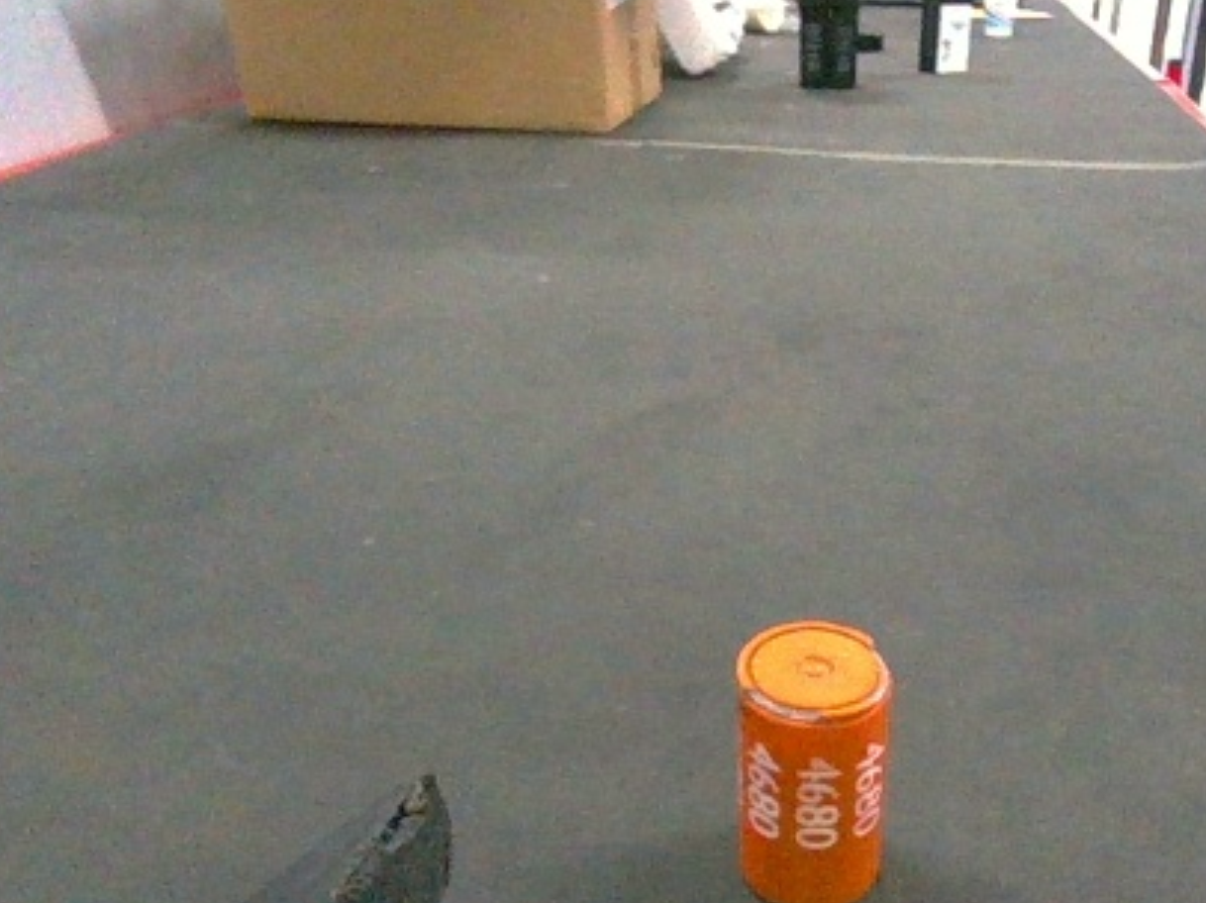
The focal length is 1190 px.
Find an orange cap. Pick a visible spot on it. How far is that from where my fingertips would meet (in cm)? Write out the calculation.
Where the fingertips would meet: pixel (887, 807), depth ≈ 10.1 cm
Orange cap: pixel (809, 767), depth ≈ 33.6 cm
Forward = object depth − fingertip depth = 33.6 − 10.1 = 23.5 cm
Right of the fingertips ≈ -0.1 cm
Down from the fingertips ≈ 4.2 cm
Total distance = √(forward² + right² + down²) = √(23.5² + (-0.1)² + 4.2²) = 23.9 cm
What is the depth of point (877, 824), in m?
0.363
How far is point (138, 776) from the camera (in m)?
0.418
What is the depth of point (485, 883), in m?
0.375
